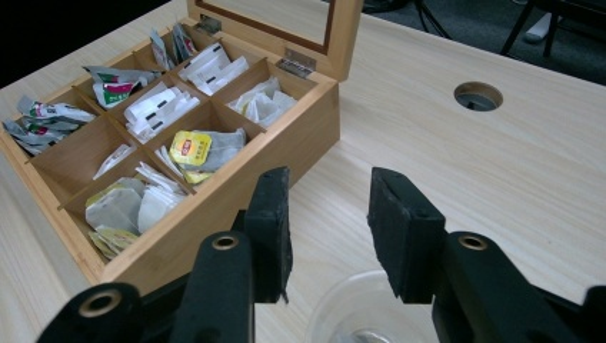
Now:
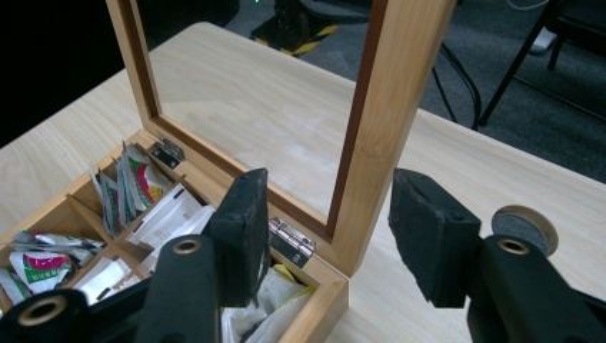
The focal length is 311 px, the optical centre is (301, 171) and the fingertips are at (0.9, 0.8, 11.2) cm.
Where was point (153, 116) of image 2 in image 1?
[198, 1]
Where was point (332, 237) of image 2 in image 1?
[327, 51]
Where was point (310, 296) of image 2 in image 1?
[311, 89]
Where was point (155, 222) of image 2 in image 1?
[199, 65]
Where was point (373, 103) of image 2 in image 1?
out of view
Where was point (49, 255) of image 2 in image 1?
[121, 83]
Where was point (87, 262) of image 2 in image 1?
[151, 81]
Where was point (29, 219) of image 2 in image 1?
[106, 64]
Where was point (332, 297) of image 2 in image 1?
[326, 89]
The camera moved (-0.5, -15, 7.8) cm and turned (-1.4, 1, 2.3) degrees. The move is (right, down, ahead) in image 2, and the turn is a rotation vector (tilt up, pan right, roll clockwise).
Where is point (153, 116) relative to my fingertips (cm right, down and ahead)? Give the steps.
In image 1: (198, 1)
Lens distortion: small
With the camera's turn undone = (198, 1) rotated by (1.4, -1, -2.3) degrees = (183, -6)
Shift in y = -6 − 116 = -122 px
Pixels from centre = -6 − 171 = -177 px
Depth = (focal length × move down − pixels from centre × move ahead) / shift = (311 × (-15) − (-177) × 7.8) / (-122) = (-4665 − (-1380.6)) / (-122) = -3284.4 / (-122) = 26.9 cm
Right of the camera = (x − centre x) × depth / focal length = (153 − 301) × 26.9 / 311 = -12.8 cm
Down from the camera = (y − centre y) × depth / focal length = (116 − 171) × 26.9 / 311 = -4.8 cm
From the fingertips = (right, down, depth) − fingertips = (-12.8, -4.8, 26.9) − (0.9, 0.8, 11.2) = (-13.7, -5.6, 15.7) cm
Between the fingers? no
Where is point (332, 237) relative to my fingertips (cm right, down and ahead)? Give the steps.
In image 1: (327, 51)
Lens distortion: small
With the camera's turn undone = (327, 51) rotated by (1.4, -1, -2.3) degrees = (317, 41)
Shift in y = 41 − 237 = -196 px
Pixels from centre = 41 − 171 = -130 px
Depth = (focal length × move down − pixels from centre × move ahead) / shift = (311 × (-15) − (-130) × 7.8) / (-196) = (-4665 − (-1014)) / (-196) = -3651 / (-196) = 18.6 cm
Right of the camera = (x − centre x) × depth / focal length = (332 − 301) × 18.6 / 311 = 1.9 cm
Down from the camera = (y − centre y) × depth / focal length = (237 − 171) × 18.6 / 311 = 3.9 cm
From the fingertips = (right, down, depth) − fingertips = (1.9, 3.9, 18.6) − (0.9, 0.8, 11.2) = (1.0, 3.1, 7.4) cm
Between the fingers? no
